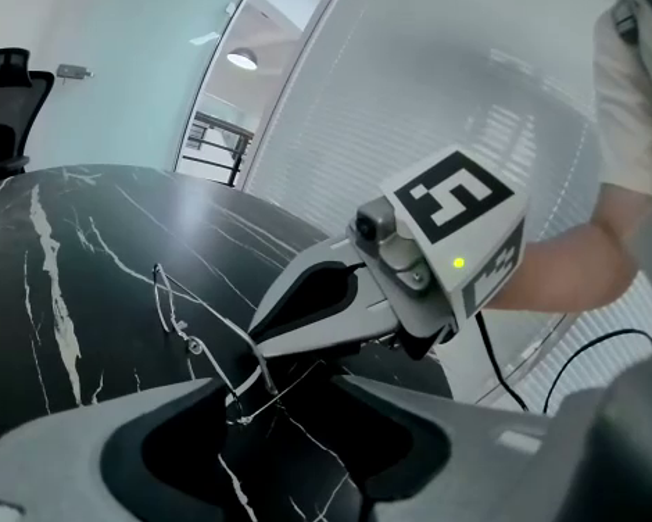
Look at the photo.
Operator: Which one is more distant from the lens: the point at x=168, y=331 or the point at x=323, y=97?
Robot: The point at x=323, y=97.
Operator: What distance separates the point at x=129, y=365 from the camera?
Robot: About 8.6 centimeters.
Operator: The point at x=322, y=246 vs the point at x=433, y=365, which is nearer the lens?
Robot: The point at x=322, y=246.
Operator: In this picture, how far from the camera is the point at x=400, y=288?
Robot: About 12.9 centimeters.
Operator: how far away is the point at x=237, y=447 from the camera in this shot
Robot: About 8.8 centimeters.
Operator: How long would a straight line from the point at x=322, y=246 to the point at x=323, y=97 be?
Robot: About 73.4 centimeters.
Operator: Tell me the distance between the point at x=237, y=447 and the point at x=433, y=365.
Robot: About 32.5 centimeters.
